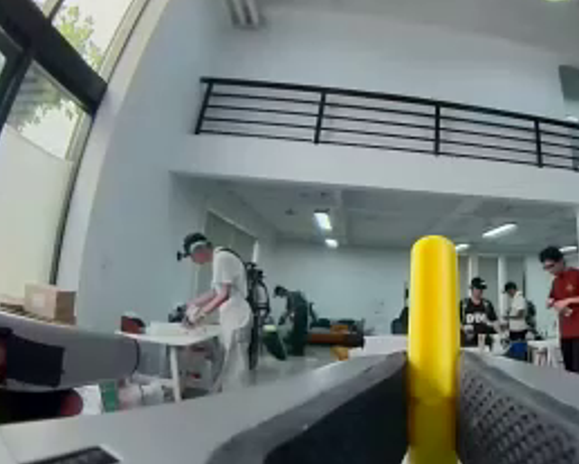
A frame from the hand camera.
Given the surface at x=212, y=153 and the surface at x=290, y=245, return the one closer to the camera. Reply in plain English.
The closer one is the surface at x=212, y=153.
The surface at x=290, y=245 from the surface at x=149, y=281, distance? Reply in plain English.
I'd say 368 centimetres.
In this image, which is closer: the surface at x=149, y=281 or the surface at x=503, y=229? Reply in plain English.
The surface at x=149, y=281 sits closer.
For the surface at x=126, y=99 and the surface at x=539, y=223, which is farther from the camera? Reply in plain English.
That's the surface at x=539, y=223.
